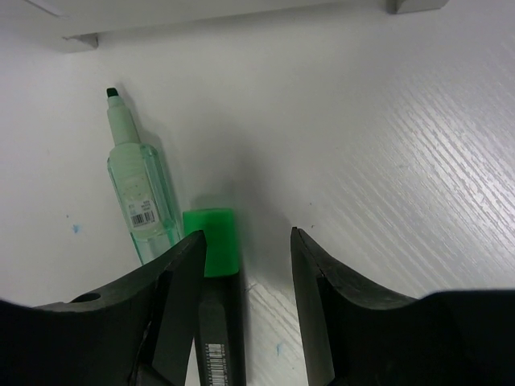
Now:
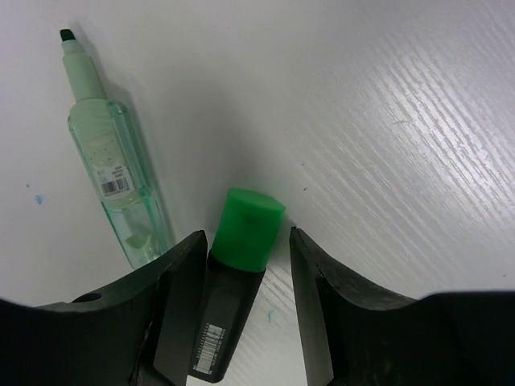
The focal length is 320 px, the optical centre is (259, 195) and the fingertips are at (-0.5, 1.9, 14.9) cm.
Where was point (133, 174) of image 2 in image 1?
[159, 207]
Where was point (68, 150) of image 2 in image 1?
[106, 188]
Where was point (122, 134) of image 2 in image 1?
[151, 173]
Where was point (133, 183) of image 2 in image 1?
[158, 216]
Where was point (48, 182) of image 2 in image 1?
[85, 213]
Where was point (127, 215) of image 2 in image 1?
[152, 244]
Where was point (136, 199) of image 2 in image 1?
[160, 230]
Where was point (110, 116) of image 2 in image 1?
[142, 157]
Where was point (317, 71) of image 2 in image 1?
[323, 122]
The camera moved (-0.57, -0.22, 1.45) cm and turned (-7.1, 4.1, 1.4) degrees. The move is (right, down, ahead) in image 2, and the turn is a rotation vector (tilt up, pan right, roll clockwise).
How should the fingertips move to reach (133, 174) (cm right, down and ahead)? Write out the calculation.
In image 1: (159, 207)
Lens distortion: small
Corrected for the turn = (159, 207) rotated by (7.1, -4.1, -1.4) degrees = (133, 170)
Shift in y = 170 - 174 = -4 px, too small to triangulate
Depth: about 14.3 cm
Right of the camera = (x - centre x) * depth / focal length = (133 - 259) * 14.3 / 320 = -5.6 cm
Down from the camera = (y - centre y) * depth / focal length = (174 - 195) * 14.3 / 320 = -0.9 cm
Offset = (right, down, depth) - fingertips = (-5.6, -0.9, 14.3) - (-0.5, 1.9, 14.9) = (-5.1, -2.8, -0.6) cm
If I closed now, would that point be between the fingertips? no
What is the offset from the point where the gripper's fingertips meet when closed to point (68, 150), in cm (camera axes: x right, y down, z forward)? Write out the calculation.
In image 1: (106, 188)
Lens distortion: small
Corrected for the turn = (106, 188) rotated by (7.1, -4.1, -1.4) degrees = (74, 151)
Shift in x = 74 - 68 = 6 px, too small to triangulate
Depth: about 15.3 cm
Right of the camera = (x - centre x) * depth / focal length = (68 - 259) * 15.3 / 320 = -9.1 cm
Down from the camera = (y - centre y) * depth / focal length = (150 - 195) * 15.3 / 320 = -2.2 cm
Offset = (right, down, depth) - fingertips = (-9.1, -2.2, 15.3) - (-0.5, 1.9, 14.9) = (-8.6, -4.1, 0.4) cm
If I closed now, would that point be between the fingertips? no
